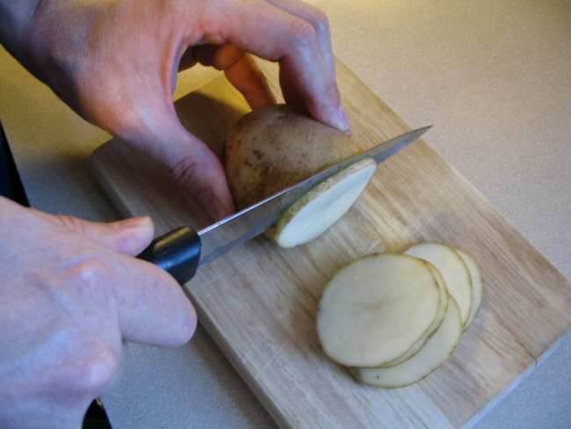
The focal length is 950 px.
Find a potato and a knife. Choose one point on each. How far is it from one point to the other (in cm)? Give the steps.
Potato: at (279, 152), depth ≈ 50.3 cm
Knife: at (250, 219), depth ≈ 48.9 cm
Gap across the image ≈ 3.8 cm
Depth gap = 50.3 - 48.9 = 1.4 cm
Total distance = √(gap across the image² + depth gap²) = √(3.8² + 1.4²) = 4.0 cm
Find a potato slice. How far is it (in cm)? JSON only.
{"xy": [377, 309], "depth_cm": 49.0}
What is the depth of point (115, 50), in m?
0.49
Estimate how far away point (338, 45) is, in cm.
64.7
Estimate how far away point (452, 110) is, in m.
0.62
